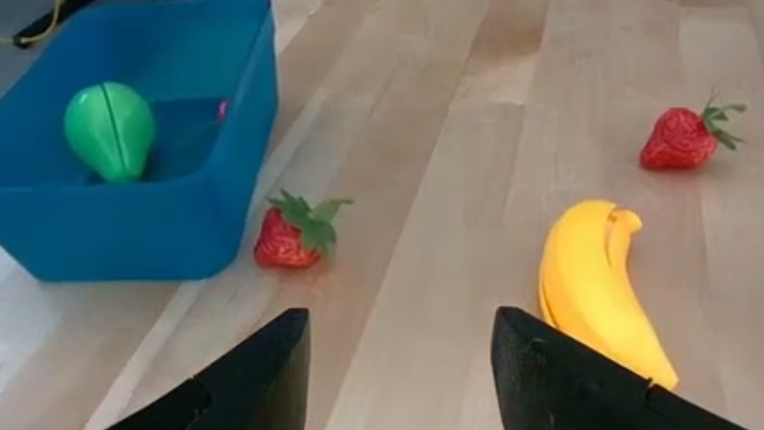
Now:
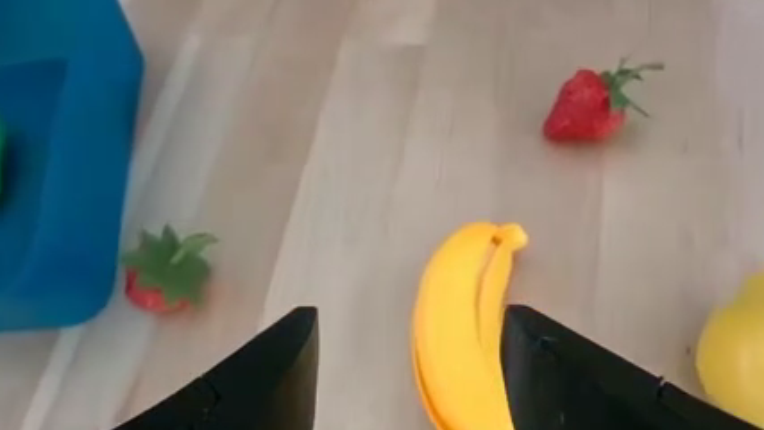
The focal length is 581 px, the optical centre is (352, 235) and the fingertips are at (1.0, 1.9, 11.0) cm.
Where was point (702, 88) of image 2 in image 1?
out of view
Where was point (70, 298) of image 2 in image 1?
[198, 251]
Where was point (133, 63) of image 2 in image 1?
[275, 96]
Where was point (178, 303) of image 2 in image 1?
[308, 255]
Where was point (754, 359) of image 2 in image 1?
out of view
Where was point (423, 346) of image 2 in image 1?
[552, 289]
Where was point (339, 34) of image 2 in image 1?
[448, 96]
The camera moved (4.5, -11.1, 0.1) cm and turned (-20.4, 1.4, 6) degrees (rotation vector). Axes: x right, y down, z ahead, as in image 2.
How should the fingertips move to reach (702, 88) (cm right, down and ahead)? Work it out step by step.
Match in image 1: out of view, so can't triangulate
Depth ≈ 27.5 cm
Right of the camera = (x - centre x) * depth / focal length = (702 - 352) * 27.5 / 581 = 16.6 cm
Down from the camera = (y - centre y) * depth / focal length = (88 - 235) * 27.5 / 581 = -7.0 cm
Offset = (right, down, depth) - fingertips = (16.6, -7.0, 27.5) - (1.0, 1.9, 11.0) = (15.6, -8.9, 16.5) cm
If I closed now, would that point be between the fingertips? no
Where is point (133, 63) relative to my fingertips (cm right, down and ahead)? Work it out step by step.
Match in image 1: (275, 96)
Lens distortion: small
With the camera's turn undone = (275, 96) rotated by (20.4, -1.4, -6) degrees = (217, -143)
Disparity in y = -143 - 63 = -206 px
Pixels from centre = -143 - 235 = -378 px
Depth = (focal length * move down - pixels from centre * move ahead) / disparity = (581 * (-11.1) - (-378) * 0.1) / (-206) = (-6449.1 - (-37.8)) / (-206) = -6411.3 / (-206) = 31.1 cm
Right of the camera = (x - centre x) * depth / focal length = (133 - 352) * 31.1 / 581 = -11.7 cm
Down from the camera = (y - centre y) * depth / focal length = (63 - 235) * 31.1 / 581 = -9.2 cm
Offset = (right, down, depth) - fingertips = (-11.7, -9.2, 31.1) - (1.0, 1.9, 11.0) = (-12.7, -11.1, 20.1) cm
If I closed now, would that point be between the fingertips? no
